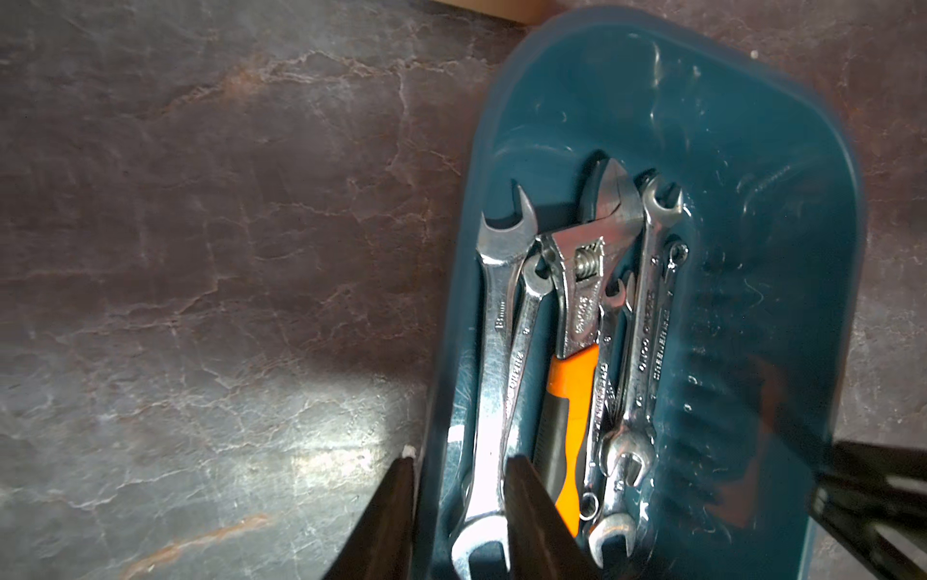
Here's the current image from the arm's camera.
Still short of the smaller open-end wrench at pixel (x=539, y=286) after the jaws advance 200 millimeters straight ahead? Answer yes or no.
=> No
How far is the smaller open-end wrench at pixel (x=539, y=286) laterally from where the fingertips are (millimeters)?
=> 37 millimeters to the right
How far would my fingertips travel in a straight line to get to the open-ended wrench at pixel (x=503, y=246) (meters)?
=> ~0.087 meters
